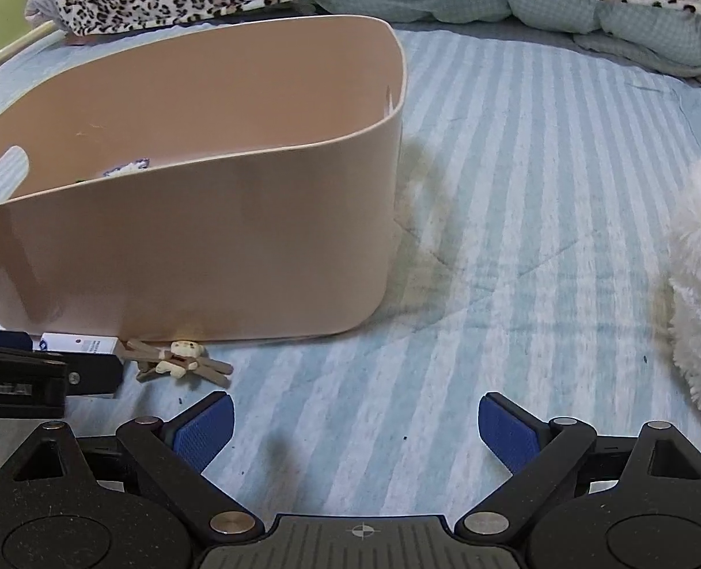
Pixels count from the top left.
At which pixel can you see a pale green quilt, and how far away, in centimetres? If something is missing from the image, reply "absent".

<623, 27>, 44.5 centimetres

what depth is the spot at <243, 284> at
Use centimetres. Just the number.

17.3

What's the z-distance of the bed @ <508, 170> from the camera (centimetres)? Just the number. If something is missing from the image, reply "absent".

29.5

